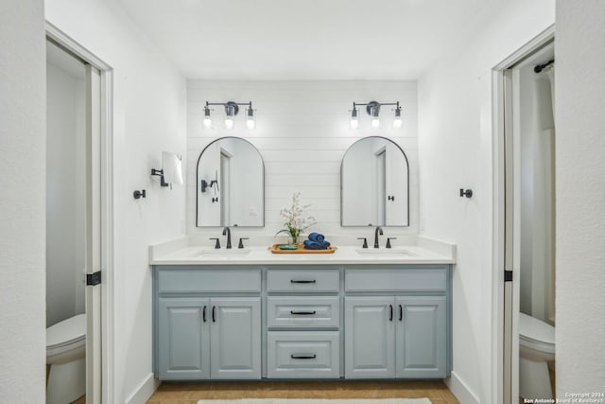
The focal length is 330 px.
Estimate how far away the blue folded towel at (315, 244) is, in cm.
266.6
